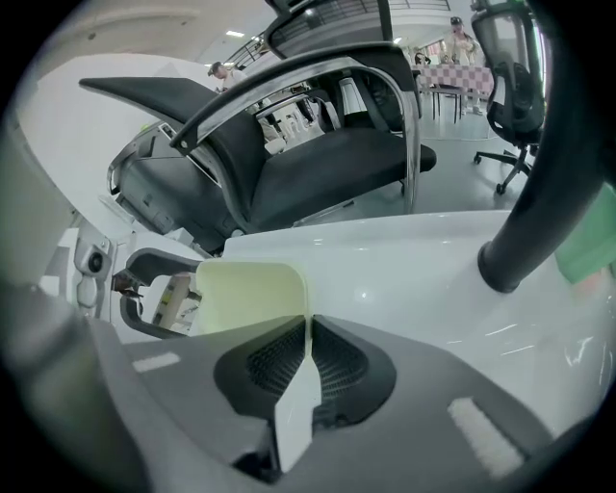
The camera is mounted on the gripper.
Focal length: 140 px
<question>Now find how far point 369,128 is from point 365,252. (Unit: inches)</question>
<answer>About 21.7 inches</answer>
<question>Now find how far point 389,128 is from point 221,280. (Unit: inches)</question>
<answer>About 30.6 inches</answer>
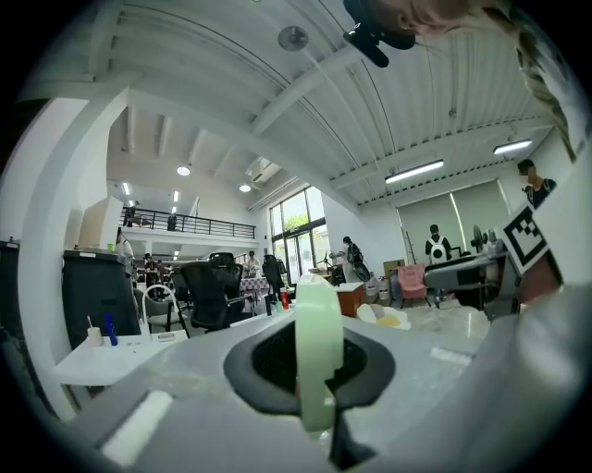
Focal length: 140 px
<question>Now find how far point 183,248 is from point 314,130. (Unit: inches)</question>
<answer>About 267.1 inches</answer>
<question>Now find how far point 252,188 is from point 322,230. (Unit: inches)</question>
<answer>About 181.5 inches</answer>
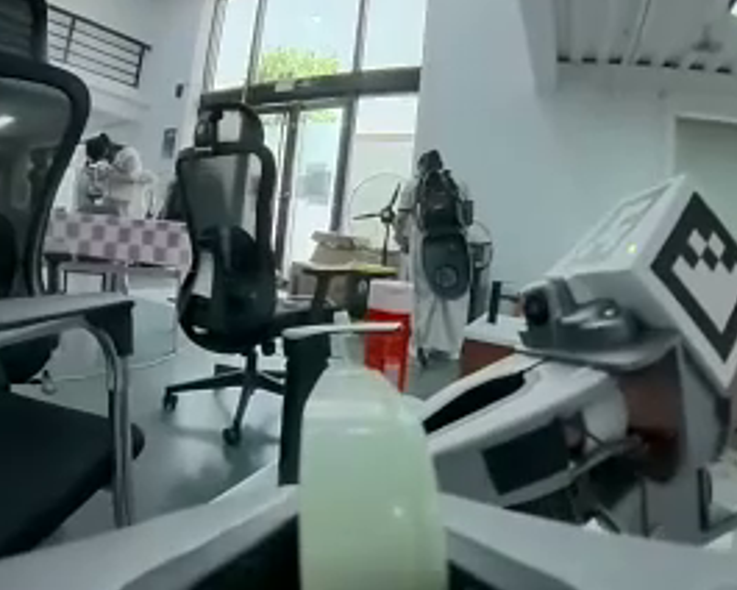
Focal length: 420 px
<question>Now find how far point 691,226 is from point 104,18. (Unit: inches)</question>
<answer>About 273.8 inches</answer>
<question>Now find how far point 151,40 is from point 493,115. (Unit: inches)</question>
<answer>About 206.2 inches</answer>
